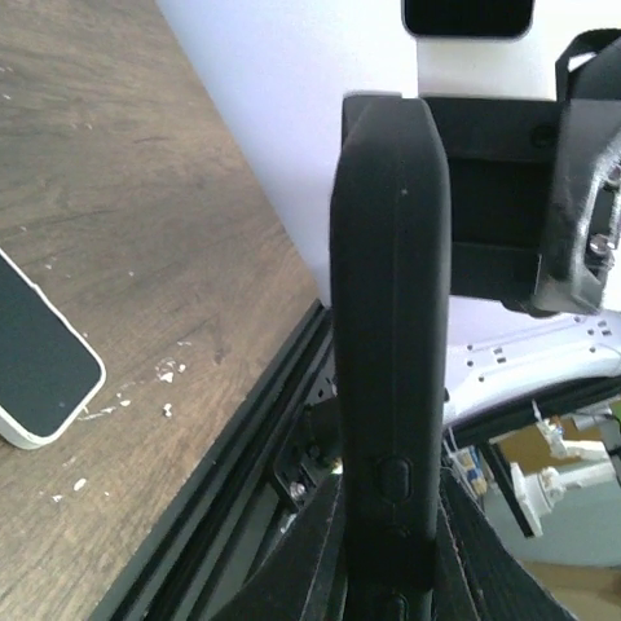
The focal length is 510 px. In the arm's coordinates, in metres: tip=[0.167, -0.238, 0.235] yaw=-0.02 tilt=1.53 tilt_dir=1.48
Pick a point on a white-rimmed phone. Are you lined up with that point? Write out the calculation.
White-rimmed phone: at (32, 374)
Going straight down, the gripper lands: left of the image
Gap right in the image ≈ -0.018 m (measured parallel to the ground, though from here the point appears right of the landing spot)
Gap up in the image ≈ 0.157 m
Image right, in the arm's axes = (cos(yaw), sin(yaw)) = (cos(-0.02), sin(-0.02)) = (1.000, -0.020)
Image up, in the arm's axes = (-sin(yaw), cos(yaw)) = (0.020, 1.000)
Move = gap right × image right + gap up × image up = -0.018 × (1.000, -0.020) + 0.157 × (0.020, 1.000) = (-0.015, 0.157) m
Goal = tip + move = (0.167, -0.238) + (-0.015, 0.157) = (0.152, -0.081) m
Length of the move = √((-0.015)² + 0.157²) = 0.158 m
Lined up (within 0.02 m)? 0.158 ≥ 0.02, so no
